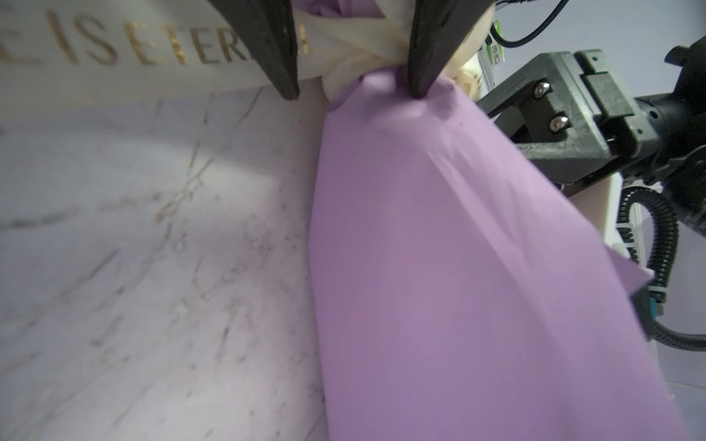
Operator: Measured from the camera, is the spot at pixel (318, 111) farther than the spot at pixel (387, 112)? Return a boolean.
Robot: True
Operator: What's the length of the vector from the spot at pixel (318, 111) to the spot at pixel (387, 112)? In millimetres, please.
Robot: 51mm.
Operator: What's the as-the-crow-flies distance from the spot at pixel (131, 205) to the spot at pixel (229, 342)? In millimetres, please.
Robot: 48mm.
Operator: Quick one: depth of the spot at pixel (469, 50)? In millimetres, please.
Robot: 103mm.
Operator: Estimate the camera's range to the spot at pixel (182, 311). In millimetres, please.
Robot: 72mm.
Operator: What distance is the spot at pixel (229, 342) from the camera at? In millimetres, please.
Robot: 81mm.
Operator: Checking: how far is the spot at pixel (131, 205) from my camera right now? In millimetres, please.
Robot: 66mm.
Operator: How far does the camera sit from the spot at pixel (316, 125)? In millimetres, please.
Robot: 122mm.
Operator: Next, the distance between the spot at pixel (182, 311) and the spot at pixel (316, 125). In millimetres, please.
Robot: 91mm.
